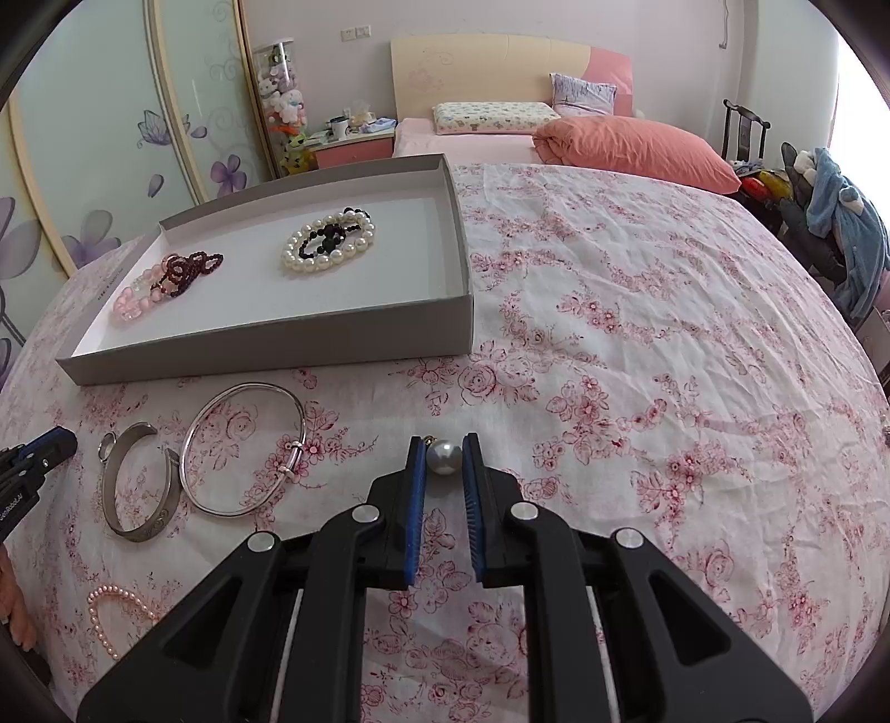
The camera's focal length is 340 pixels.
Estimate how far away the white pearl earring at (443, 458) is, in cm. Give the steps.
True span: about 1.3 cm
Endpoints: (443, 439), (443, 475)
Span in the image = 475 - 439 = 36 px
Distance from the camera = focal length * true span / span in the image = 340 * 1.3 / 36 = 12.3 cm
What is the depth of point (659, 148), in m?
0.79
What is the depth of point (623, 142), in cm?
80.4
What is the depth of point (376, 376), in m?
0.15
